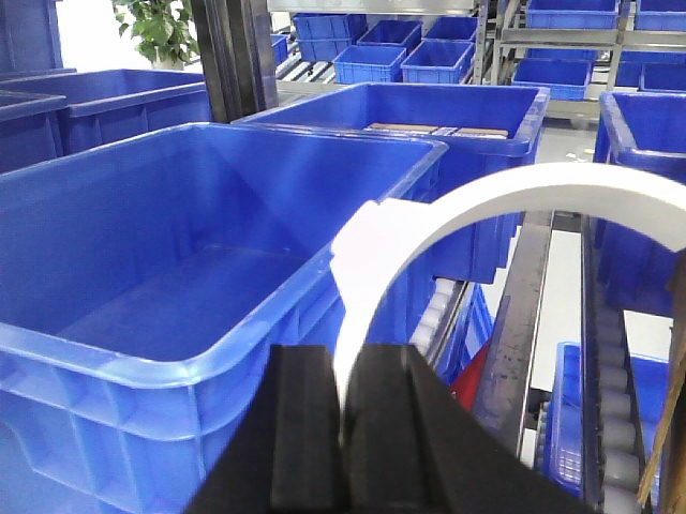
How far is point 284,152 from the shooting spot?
0.60 metres

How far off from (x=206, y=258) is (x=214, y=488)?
1.945 feet

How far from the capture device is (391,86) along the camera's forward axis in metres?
1.01

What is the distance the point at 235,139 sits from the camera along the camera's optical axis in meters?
0.62

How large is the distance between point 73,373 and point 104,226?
35.8cm

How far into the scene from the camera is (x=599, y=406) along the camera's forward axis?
43.4 cm

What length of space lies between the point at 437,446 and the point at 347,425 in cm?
2.0

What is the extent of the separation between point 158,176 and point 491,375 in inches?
16.08

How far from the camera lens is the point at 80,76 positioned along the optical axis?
1.11m

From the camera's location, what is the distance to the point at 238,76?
920 millimetres

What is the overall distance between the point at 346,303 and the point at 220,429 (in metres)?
0.12

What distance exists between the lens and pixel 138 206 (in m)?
0.57

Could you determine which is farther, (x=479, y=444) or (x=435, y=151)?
(x=435, y=151)

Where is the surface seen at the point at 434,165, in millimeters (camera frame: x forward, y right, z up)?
(495, 88, 69)

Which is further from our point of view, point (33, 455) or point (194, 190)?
point (194, 190)

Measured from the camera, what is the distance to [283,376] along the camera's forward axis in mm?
101

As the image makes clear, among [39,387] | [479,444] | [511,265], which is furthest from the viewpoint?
[511,265]

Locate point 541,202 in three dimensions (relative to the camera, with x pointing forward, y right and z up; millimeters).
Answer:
(131, 50, 9)

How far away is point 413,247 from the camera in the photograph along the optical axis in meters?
0.12

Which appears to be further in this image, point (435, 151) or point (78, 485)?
point (435, 151)

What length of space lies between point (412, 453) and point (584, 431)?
0.42m

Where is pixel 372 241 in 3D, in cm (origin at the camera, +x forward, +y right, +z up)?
(13.4, 0.8, -0.1)

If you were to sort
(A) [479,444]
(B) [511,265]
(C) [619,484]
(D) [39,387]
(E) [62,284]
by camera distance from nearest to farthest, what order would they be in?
1. (A) [479,444]
2. (D) [39,387]
3. (C) [619,484]
4. (E) [62,284]
5. (B) [511,265]
